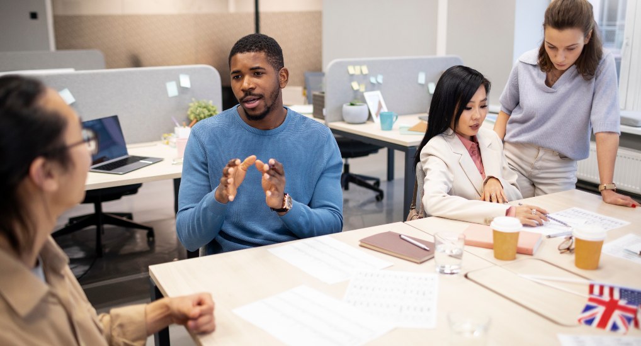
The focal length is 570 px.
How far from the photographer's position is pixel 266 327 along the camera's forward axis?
3.72ft

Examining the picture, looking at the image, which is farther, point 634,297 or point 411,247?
point 411,247

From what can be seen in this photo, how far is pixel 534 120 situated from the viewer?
227 centimetres

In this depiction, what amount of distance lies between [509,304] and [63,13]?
5665 mm

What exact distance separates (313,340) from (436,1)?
486cm

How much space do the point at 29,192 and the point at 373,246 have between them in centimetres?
92

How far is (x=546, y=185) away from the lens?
232cm

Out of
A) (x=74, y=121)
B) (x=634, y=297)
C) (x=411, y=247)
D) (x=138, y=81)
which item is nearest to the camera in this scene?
(x=74, y=121)

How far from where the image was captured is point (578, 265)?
1434 mm

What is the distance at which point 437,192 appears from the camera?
73.4 inches

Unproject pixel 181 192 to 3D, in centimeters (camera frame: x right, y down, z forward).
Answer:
(-41, 6, 169)

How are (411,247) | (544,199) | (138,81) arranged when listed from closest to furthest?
1. (411,247)
2. (544,199)
3. (138,81)

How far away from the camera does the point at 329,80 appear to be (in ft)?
12.2

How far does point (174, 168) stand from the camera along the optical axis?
259 cm

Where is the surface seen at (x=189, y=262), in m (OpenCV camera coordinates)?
(-0.34, 0.23, 1.47)

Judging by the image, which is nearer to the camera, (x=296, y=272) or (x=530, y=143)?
(x=296, y=272)

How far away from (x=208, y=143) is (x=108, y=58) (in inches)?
176

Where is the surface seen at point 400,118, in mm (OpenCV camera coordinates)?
(552, -375, 3914)

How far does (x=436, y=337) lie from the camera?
1100 millimetres

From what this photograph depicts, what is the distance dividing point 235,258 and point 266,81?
0.54 m

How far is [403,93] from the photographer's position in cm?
403

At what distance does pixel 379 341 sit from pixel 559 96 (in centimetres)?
151

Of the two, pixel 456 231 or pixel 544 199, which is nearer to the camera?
pixel 456 231
